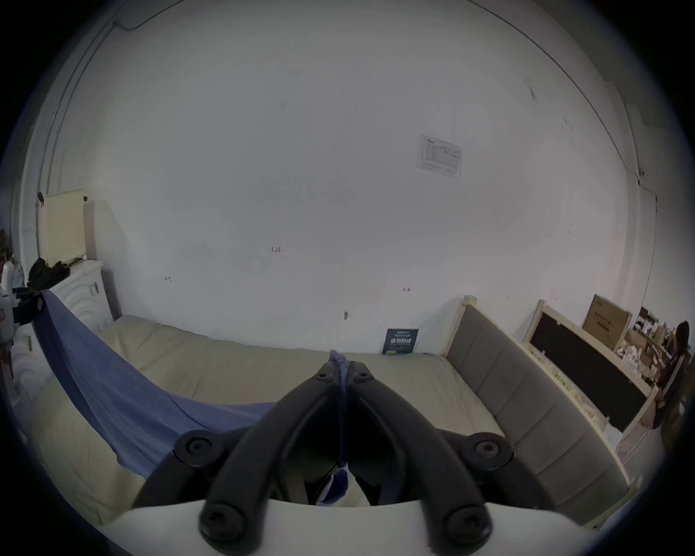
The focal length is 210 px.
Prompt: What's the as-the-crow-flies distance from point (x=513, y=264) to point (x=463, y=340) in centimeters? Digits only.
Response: 58.2

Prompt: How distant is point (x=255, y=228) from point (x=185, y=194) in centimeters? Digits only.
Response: 41.9

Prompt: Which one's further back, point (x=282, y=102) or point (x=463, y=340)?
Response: point (x=463, y=340)

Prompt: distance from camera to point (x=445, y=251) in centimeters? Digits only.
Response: 90.2

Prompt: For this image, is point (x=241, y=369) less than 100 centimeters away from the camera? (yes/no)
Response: Yes.

